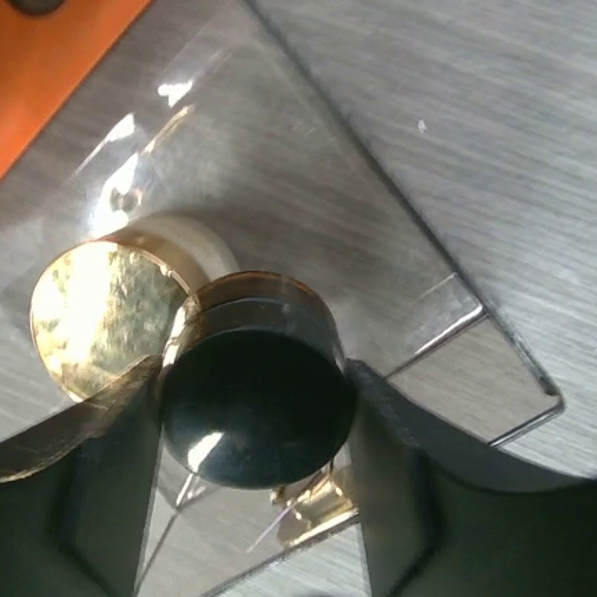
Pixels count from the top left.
The gripper backs away from the tan-lidded round jar @ column 107, row 315 by moving to the right.
For the tan-lidded round jar @ column 107, row 315 to get to the tan-and-black cylinder @ column 257, row 404, it must be dragged across the image to the right.
